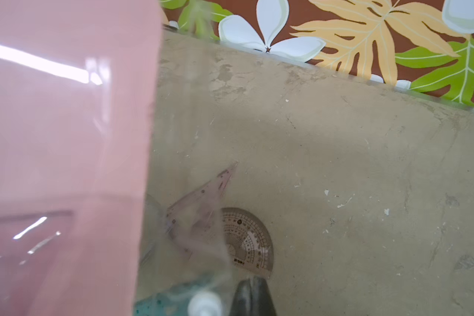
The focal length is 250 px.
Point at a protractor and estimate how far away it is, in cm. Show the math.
Location: (248, 242)
Endpoints: (226, 245), (271, 240)
Size in pixels = sqrt((271 - 226)^2 + (245 - 240)^2) = 45 px
Real size ≈ 5.0 cm
Depth = focal length * real size / size in pixels = 250 * 5.0 / 45 = 27.8 cm
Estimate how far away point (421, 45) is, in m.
0.412
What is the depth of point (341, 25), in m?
0.443
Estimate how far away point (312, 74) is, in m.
0.461
